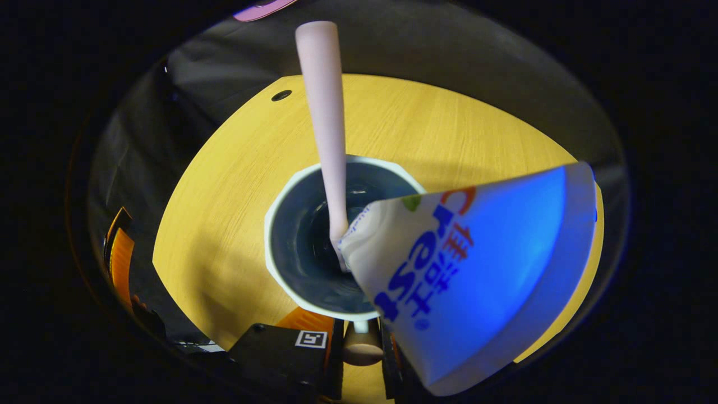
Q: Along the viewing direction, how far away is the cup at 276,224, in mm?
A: 79 millimeters
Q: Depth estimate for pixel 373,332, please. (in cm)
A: 7.1 centimeters
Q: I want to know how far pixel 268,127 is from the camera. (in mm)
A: 285 millimeters
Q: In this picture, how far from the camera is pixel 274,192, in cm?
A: 23.1 centimeters
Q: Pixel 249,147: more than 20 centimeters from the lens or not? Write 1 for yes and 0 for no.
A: 1
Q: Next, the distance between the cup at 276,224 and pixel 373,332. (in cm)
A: 7.9 centimeters
